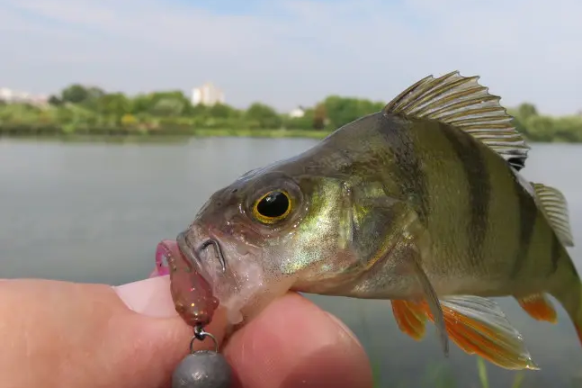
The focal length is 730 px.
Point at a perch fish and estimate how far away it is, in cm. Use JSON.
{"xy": [398, 227], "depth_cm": 12.3}
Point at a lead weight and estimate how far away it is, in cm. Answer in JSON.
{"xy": [201, 380], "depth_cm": 12.1}
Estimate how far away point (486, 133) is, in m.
0.139
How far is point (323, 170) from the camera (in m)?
0.122
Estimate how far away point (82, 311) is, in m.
0.126
